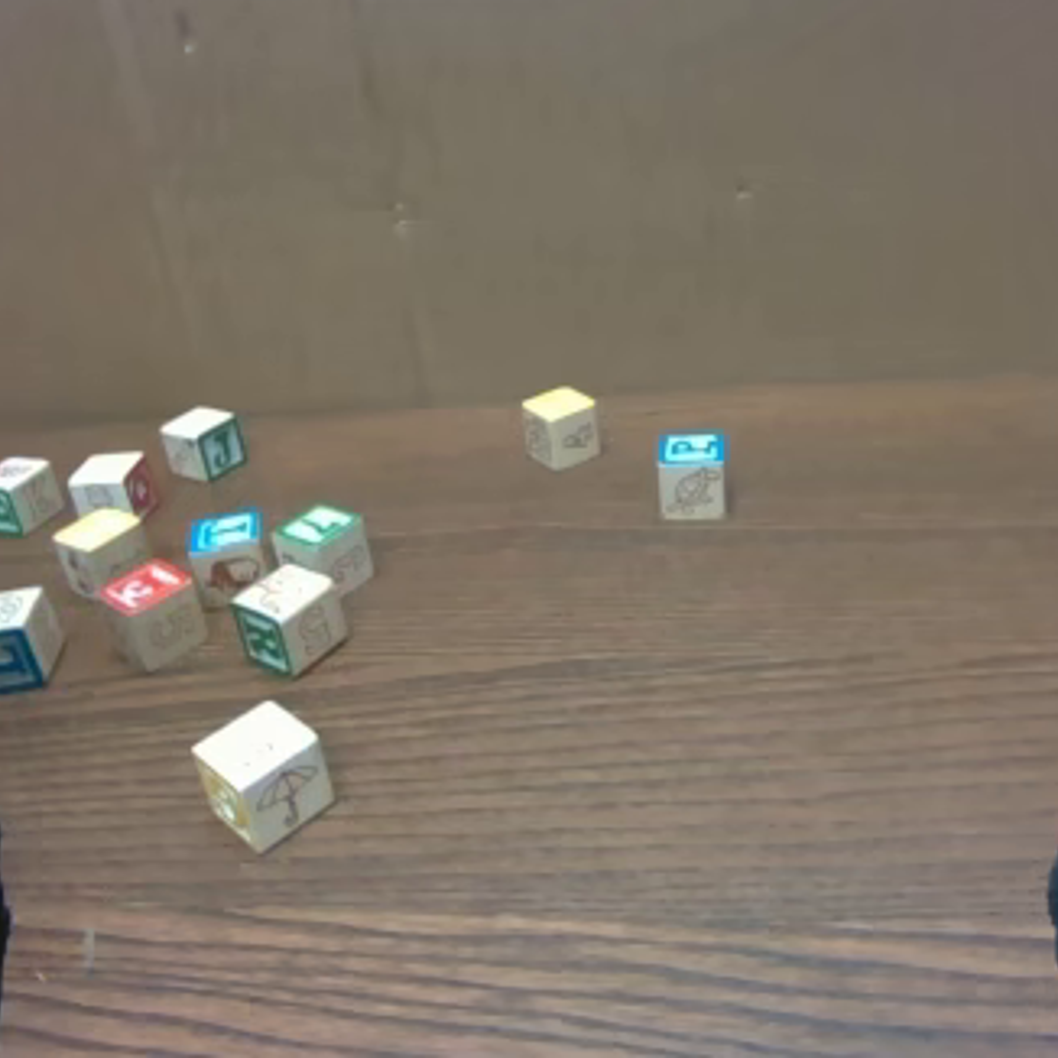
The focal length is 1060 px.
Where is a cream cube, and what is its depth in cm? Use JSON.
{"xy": [17, 494], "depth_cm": 54.3}
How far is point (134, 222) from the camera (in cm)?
62.9
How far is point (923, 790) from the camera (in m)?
0.328
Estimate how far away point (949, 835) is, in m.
0.311
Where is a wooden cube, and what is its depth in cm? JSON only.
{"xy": [290, 618], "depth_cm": 40.7}
